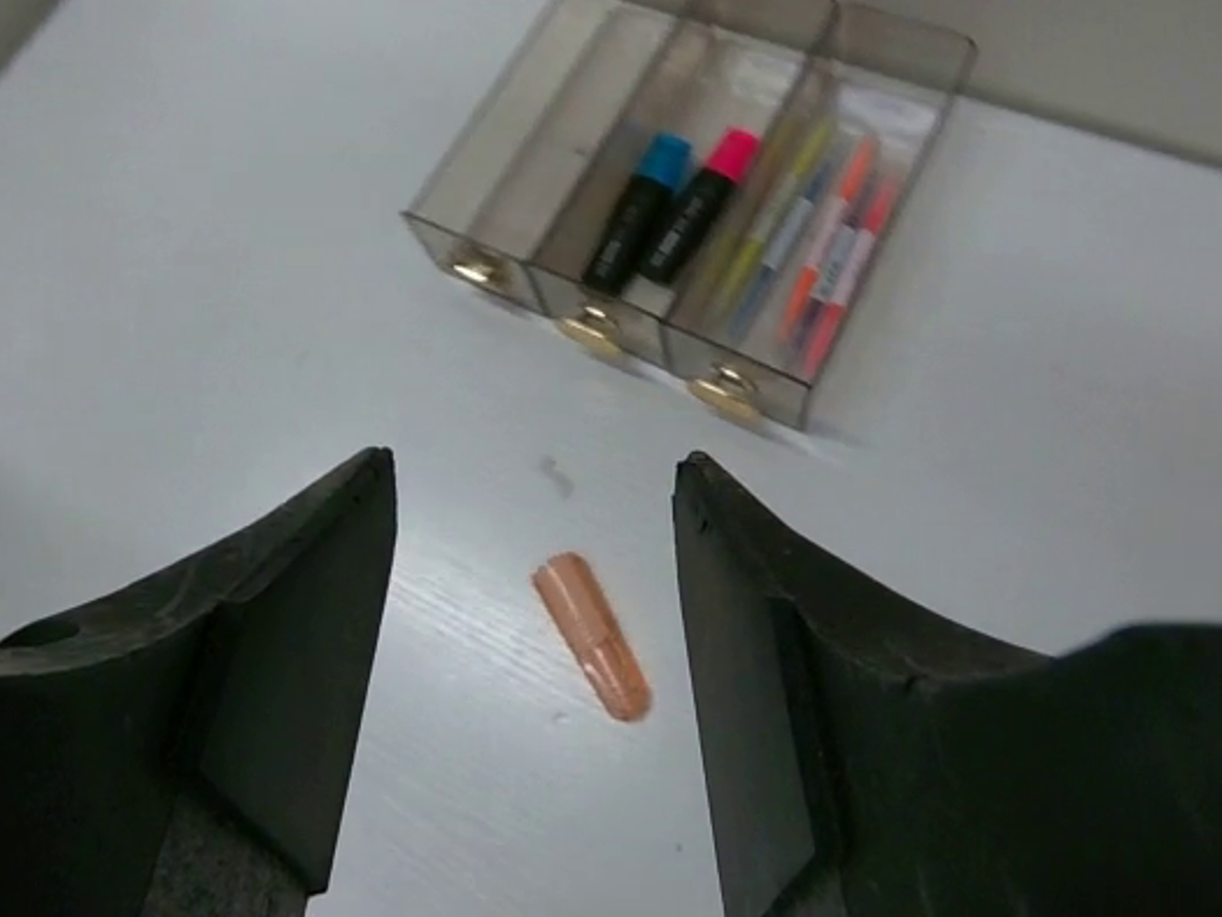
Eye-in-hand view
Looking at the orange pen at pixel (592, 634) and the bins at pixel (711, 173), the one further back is the bins.
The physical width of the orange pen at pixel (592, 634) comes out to 27 mm.
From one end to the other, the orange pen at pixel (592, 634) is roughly 88 mm.
